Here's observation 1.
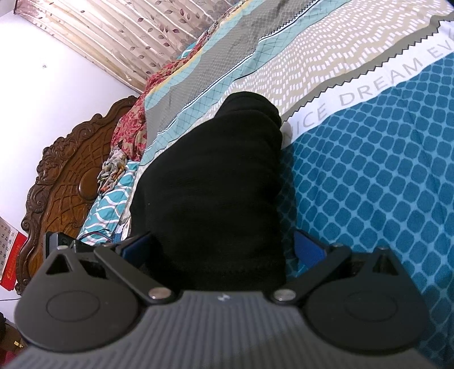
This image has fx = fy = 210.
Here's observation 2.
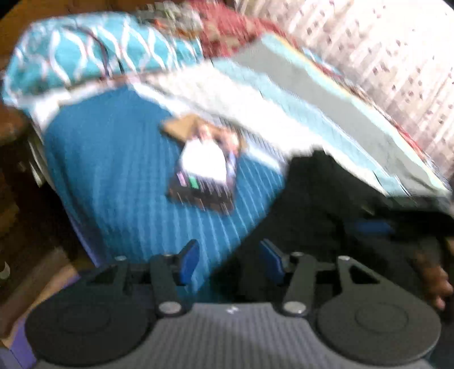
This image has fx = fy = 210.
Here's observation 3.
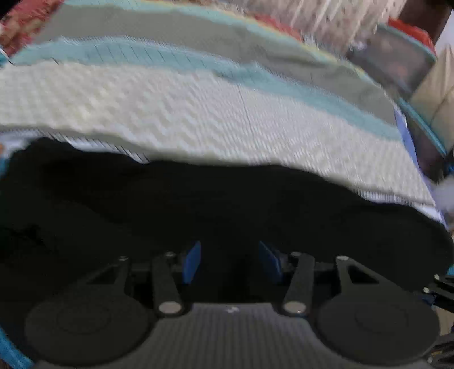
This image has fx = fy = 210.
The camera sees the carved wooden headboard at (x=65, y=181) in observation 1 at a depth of 39.2 in.
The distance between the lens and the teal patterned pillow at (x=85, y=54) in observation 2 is 10.7 in.
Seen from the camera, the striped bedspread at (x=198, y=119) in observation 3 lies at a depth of 11.9 in.
